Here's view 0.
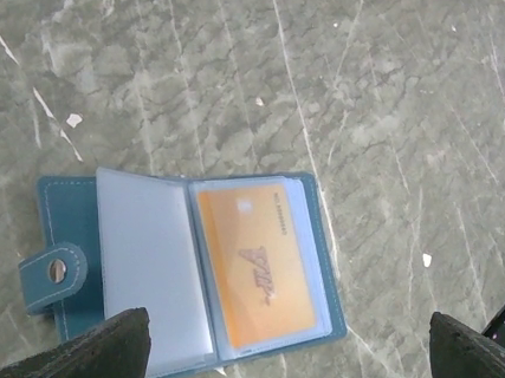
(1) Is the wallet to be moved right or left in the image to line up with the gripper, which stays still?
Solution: Right.
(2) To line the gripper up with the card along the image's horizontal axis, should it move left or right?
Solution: Left.
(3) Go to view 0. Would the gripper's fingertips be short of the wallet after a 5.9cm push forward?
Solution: Yes.
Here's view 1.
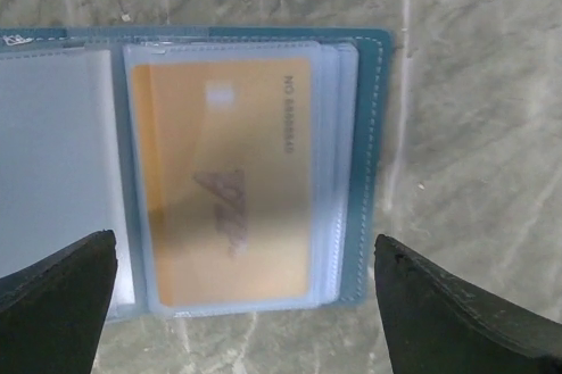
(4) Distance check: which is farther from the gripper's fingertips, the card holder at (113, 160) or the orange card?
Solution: The card holder.
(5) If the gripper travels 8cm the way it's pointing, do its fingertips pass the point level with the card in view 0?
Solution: No.
